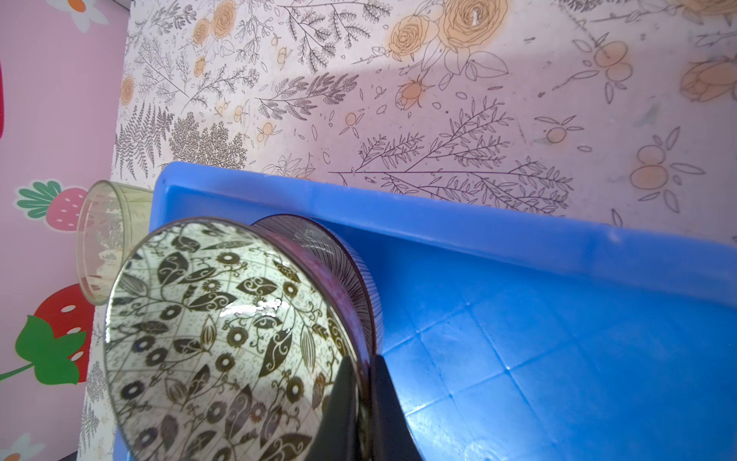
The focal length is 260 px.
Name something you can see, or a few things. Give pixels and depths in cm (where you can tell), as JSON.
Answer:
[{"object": "striped bowl", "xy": [350, 259]}, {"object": "glossy floral bowl", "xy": [223, 339], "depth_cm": 13.7}]

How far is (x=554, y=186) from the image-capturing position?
139 mm

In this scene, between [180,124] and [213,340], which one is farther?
[180,124]

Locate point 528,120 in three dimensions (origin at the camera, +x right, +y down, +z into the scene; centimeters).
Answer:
(9.3, -5.5, 14.6)

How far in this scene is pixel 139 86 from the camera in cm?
36.0

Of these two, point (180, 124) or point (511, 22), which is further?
point (180, 124)

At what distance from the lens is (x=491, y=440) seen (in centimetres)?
14.2

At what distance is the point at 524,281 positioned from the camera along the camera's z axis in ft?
0.45

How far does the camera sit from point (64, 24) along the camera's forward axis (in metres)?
0.37

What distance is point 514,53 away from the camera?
0.15 metres

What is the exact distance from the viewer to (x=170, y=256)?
111 mm

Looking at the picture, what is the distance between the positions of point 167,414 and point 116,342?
0.04 metres

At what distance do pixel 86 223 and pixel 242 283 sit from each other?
0.542 ft

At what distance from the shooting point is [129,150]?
0.37m

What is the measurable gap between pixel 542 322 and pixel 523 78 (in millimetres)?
127

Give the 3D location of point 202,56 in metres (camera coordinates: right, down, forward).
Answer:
(-0.183, -0.178, 0.293)

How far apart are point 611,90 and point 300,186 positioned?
161 millimetres

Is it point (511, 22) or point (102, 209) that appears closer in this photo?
point (511, 22)
